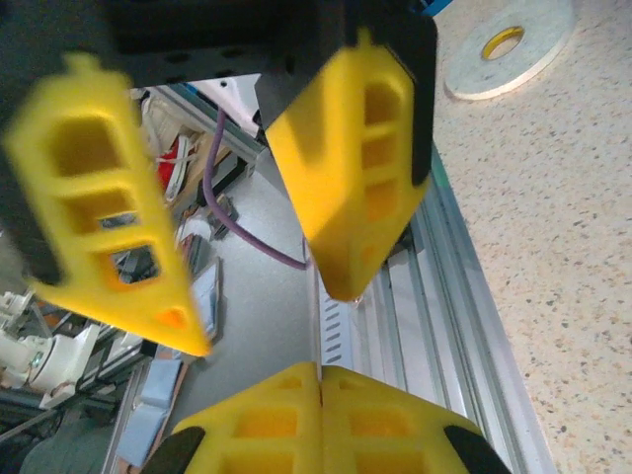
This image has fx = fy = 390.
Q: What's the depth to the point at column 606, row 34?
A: approx. 0.311 meters
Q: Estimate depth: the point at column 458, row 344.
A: approx. 0.274 meters
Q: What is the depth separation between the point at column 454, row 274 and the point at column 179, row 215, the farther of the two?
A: approx. 0.594 meters
